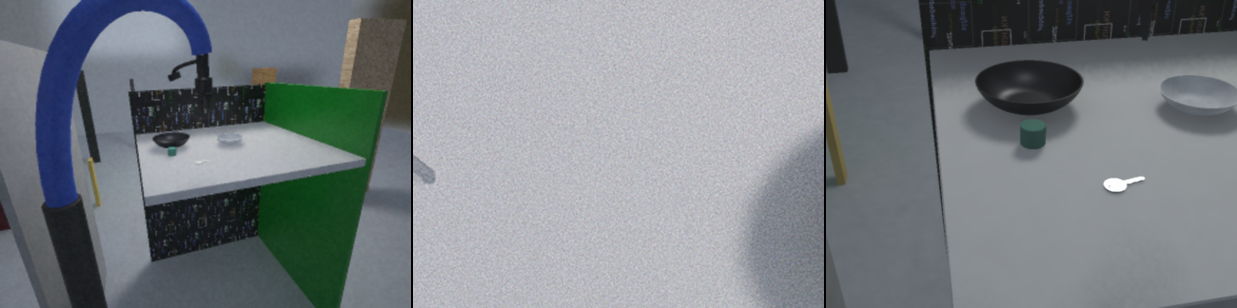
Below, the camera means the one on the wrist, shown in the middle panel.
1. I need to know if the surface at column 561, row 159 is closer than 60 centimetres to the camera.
yes
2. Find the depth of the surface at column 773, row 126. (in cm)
Its depth is about 32.0 centimetres.
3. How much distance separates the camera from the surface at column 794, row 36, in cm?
Somewhere near 30.5 centimetres.
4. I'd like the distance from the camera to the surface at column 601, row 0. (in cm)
The surface at column 601, row 0 sits about 28.6 centimetres away.
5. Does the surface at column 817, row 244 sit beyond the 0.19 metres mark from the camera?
yes
